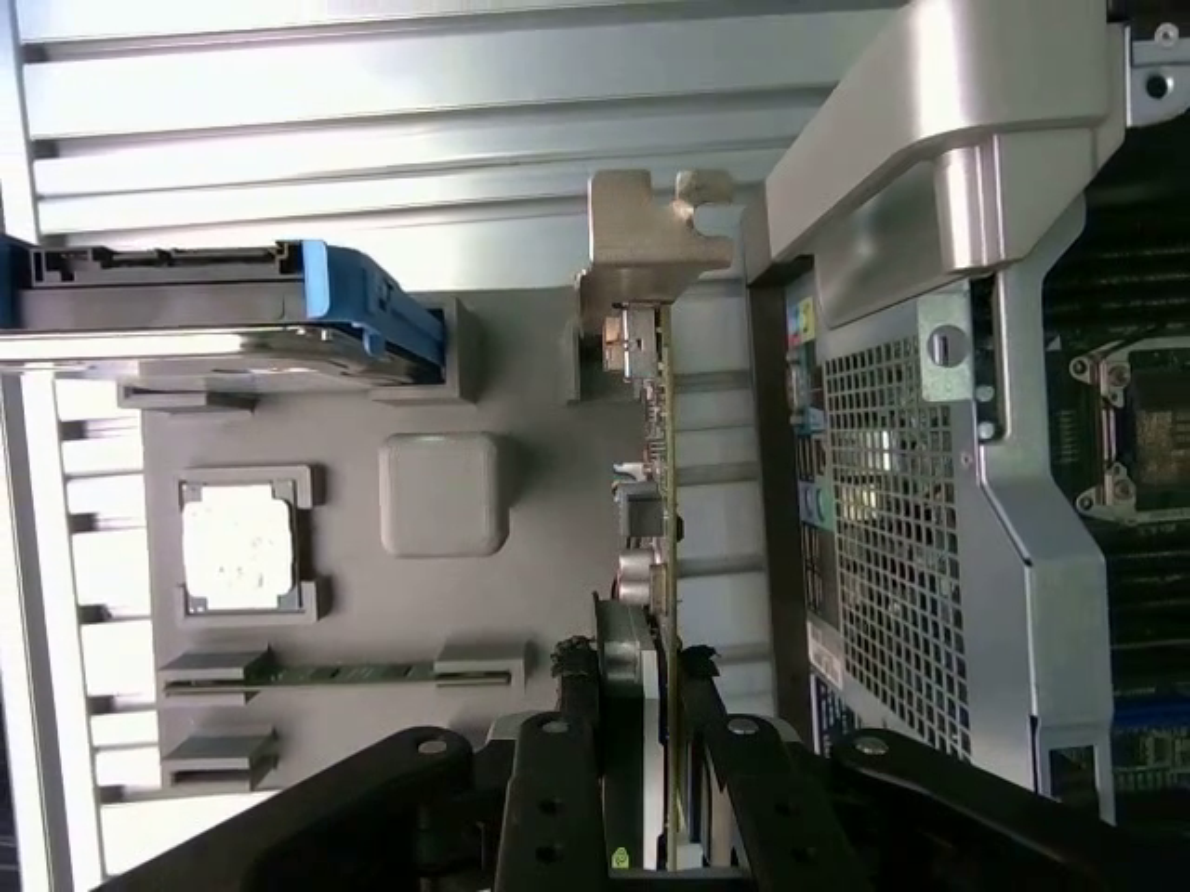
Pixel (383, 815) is 0.225 m above the tabletop.
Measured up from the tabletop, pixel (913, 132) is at 0.158 m.
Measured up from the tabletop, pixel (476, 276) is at 0.000 m.
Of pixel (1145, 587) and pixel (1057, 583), pixel (1057, 583) is higher.
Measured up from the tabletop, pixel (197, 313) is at 0.155 m.
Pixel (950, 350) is 0.151 m above the tabletop.
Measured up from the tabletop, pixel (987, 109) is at 0.166 m.
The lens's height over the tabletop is 0.314 m.
